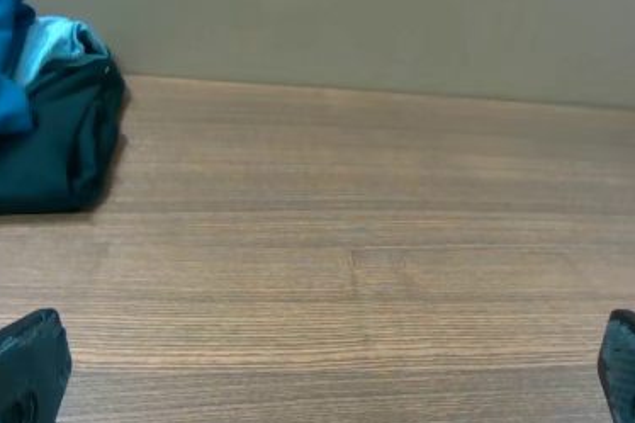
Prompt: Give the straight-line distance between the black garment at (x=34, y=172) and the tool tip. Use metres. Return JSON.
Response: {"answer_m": 0.338}

